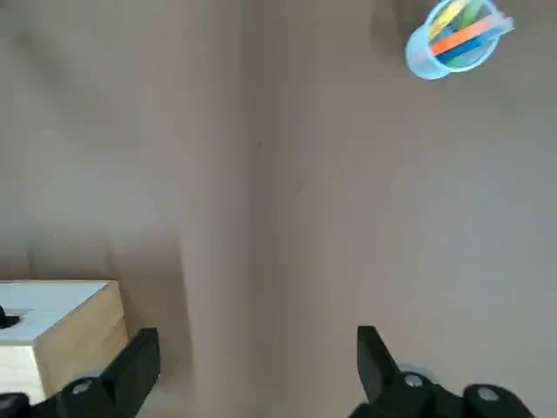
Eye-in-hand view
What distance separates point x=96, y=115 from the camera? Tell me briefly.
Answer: Relative to the camera, point x=96, y=115 sits at a depth of 57.9 centimetres.
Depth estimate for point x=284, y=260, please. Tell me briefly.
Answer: Relative to the camera, point x=284, y=260 sits at a depth of 61.0 centimetres.
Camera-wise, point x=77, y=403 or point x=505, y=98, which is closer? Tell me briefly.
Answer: Between point x=77, y=403 and point x=505, y=98, the lens is nearest to point x=77, y=403.
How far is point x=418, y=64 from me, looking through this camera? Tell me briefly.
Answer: In camera coordinates, point x=418, y=64 has a depth of 48.7 centimetres.
